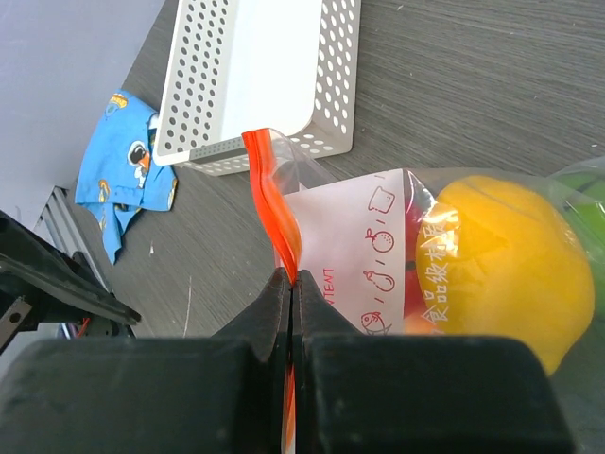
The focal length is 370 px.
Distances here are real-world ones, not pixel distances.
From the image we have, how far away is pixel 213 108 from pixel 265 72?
7.8cm

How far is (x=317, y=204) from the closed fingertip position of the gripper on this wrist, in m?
0.031

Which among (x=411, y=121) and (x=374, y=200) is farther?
(x=411, y=121)

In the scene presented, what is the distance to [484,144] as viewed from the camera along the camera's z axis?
0.284 m

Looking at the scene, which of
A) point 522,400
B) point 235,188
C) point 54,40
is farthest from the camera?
point 54,40

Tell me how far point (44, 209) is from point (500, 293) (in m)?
0.861

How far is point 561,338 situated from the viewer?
0.170 meters

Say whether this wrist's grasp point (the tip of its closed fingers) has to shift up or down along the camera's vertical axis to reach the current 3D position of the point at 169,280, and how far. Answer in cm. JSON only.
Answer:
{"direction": "down", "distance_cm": 4.5}

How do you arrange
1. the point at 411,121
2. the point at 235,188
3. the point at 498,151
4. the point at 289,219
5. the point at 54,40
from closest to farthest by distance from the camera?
the point at 289,219 → the point at 498,151 → the point at 411,121 → the point at 235,188 → the point at 54,40

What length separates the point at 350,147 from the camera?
34.7cm

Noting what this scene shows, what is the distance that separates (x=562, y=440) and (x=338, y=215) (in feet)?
0.422

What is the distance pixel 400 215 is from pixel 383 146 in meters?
0.190

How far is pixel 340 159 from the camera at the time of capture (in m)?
0.359

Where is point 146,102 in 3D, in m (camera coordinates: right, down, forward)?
(-0.247, -0.211, 0.607)

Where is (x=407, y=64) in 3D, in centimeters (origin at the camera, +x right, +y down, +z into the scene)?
(10.1, -15.2, 33.7)

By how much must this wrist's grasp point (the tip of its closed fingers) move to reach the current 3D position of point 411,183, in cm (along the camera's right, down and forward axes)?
(5.4, -3.9, 2.0)

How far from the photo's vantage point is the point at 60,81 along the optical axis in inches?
25.77

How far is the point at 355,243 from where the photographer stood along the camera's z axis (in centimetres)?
15.4

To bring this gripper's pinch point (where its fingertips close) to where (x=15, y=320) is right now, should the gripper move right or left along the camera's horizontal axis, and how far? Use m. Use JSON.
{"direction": "left", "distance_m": 0.169}

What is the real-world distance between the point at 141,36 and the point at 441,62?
1.958 ft

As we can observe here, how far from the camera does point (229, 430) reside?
0.113 feet

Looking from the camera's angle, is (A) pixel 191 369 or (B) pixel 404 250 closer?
(A) pixel 191 369

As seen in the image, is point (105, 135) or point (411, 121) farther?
point (105, 135)

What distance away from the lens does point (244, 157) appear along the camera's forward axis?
37.1 cm

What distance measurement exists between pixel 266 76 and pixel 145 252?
0.950ft

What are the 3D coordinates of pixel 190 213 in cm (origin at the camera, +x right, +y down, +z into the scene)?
(-13.8, -2.3, 47.9)

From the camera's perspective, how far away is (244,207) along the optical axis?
1.388ft
